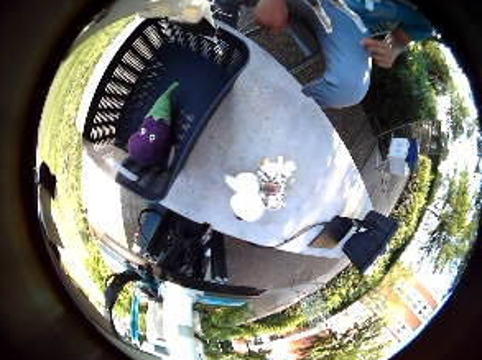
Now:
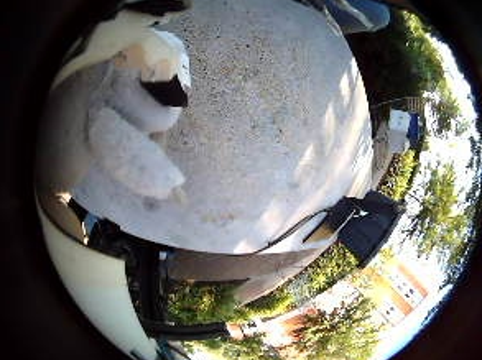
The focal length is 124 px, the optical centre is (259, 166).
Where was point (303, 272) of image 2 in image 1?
[318, 291]
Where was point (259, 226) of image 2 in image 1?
[280, 227]
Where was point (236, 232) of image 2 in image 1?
[269, 229]
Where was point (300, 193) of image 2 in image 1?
[301, 209]
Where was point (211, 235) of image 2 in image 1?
[257, 230]
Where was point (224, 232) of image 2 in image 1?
[263, 229]
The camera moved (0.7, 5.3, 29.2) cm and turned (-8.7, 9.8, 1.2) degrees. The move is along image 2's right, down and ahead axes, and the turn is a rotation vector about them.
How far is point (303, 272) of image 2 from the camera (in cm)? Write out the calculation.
Match in image 1: (318, 291)
Lens distortion: too large to triangulate
Depth ≈ 305.5 cm
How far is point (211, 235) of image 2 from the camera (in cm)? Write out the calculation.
Match in image 1: (257, 230)
Lens distortion: too large to triangulate
Depth ≈ 21.7 cm
